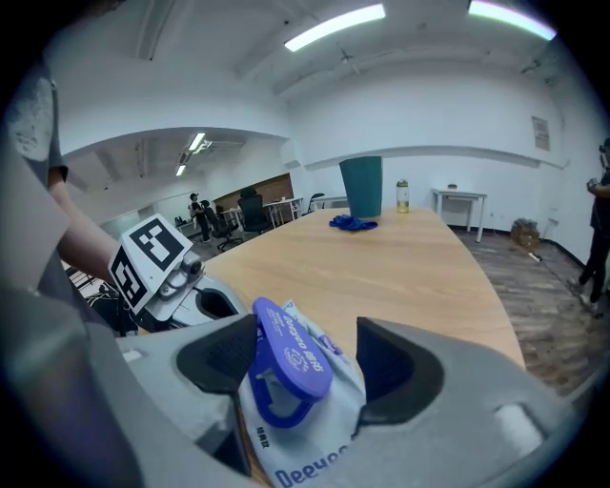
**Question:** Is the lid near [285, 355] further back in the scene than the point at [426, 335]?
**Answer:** yep

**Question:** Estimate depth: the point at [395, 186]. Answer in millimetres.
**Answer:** Roughly 2301 millimetres.

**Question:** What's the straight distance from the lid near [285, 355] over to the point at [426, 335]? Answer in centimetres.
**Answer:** About 8.0 centimetres apart.

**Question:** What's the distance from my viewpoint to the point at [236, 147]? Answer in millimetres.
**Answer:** I'd estimate 3738 millimetres.

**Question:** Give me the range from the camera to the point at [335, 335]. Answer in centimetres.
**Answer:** 16.8 centimetres, roughly.

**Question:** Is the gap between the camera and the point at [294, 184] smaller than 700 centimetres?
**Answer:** yep

